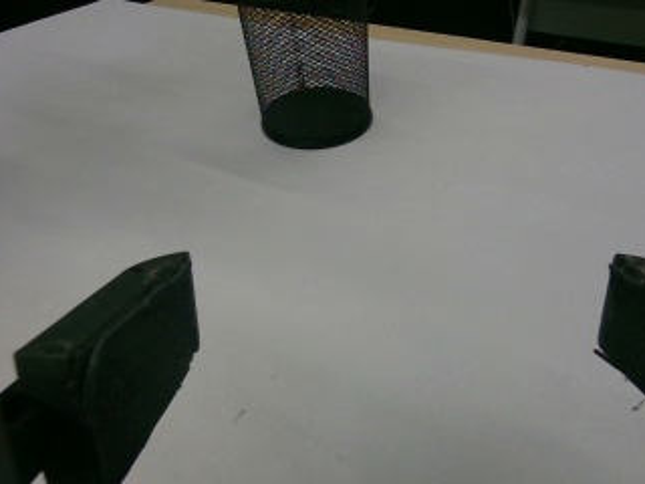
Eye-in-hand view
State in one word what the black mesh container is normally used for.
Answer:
Storage
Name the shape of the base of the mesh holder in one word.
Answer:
Round
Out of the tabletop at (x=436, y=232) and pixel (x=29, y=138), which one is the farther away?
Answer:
Pixel (x=29, y=138).
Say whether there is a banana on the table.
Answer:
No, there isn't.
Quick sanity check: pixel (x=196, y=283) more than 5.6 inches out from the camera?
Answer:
Yes.
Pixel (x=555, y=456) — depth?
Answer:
5.9 inches.
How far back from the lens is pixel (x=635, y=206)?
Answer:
9.3 inches.
